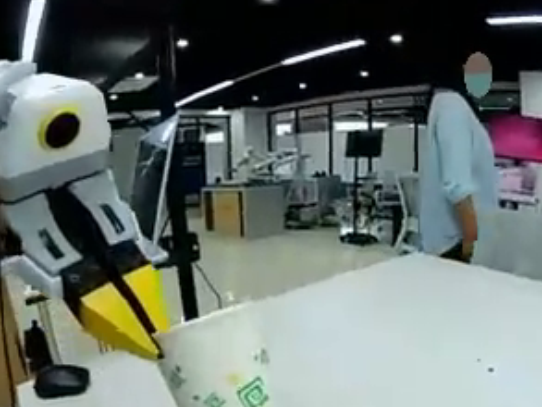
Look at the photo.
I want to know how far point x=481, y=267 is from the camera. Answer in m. 1.071 metres.
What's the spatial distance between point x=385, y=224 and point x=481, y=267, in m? 4.316 metres.
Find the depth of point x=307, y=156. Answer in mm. 6144 millimetres.
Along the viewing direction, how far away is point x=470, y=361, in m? 0.520 metres.
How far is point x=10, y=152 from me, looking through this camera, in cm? 18.5 centimetres.
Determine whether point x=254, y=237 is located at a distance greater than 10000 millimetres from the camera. No.
